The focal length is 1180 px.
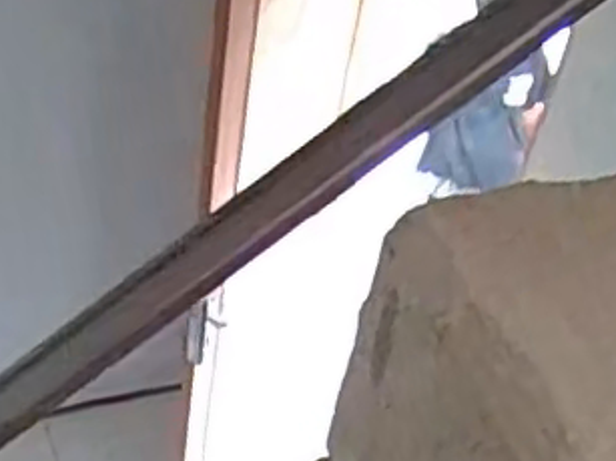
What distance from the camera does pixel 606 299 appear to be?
561 millimetres

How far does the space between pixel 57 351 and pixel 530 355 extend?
228 millimetres

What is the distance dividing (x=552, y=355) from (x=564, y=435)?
0.128 feet

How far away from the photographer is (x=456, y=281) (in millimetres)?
553

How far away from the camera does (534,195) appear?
1.999 ft

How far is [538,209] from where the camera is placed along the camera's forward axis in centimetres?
60.0

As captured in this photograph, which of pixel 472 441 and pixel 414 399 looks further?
pixel 414 399

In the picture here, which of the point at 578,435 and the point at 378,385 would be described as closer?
the point at 578,435

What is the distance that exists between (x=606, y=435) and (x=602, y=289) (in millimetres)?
91

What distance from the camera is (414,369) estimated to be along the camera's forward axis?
60.1cm

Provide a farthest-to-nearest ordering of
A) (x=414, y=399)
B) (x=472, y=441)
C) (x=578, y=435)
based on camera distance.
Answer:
(x=414, y=399) > (x=472, y=441) > (x=578, y=435)

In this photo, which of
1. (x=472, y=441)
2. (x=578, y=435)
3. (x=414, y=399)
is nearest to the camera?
(x=578, y=435)

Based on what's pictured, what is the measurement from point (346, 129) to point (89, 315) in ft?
0.515

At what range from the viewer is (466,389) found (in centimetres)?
55.0

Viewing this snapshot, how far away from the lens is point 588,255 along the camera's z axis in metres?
0.582

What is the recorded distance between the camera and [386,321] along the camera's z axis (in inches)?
24.62

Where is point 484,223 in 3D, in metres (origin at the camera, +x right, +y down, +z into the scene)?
(0.086, -0.003, 0.580)

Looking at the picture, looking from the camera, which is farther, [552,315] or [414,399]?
[414,399]

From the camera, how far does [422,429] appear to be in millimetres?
602

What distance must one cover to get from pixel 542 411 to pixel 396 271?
12.2 centimetres

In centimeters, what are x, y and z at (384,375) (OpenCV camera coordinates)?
(4.1, 7.9, 63.8)

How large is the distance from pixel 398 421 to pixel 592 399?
148 mm

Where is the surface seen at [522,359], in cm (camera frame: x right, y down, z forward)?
(9.4, 5.7, 52.0)
